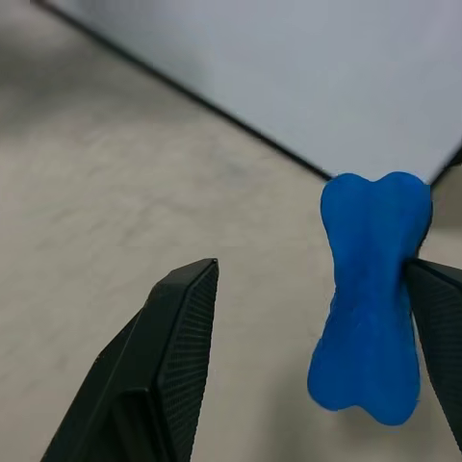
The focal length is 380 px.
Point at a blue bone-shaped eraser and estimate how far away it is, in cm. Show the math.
Position in the image: (371, 297)
Edge pixels: (361, 407), (378, 180)
Apparent size = sqrt((378 - 361)**2 + (407 - 180)**2) = 228 px
Real size ~ 6.5 cm
Distance from the camera = focal length * real size / apparent size = 380 * 6.5 / 228 = 10.8 cm
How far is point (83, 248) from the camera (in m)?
0.186
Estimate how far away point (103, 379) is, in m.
0.062
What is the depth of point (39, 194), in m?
0.199
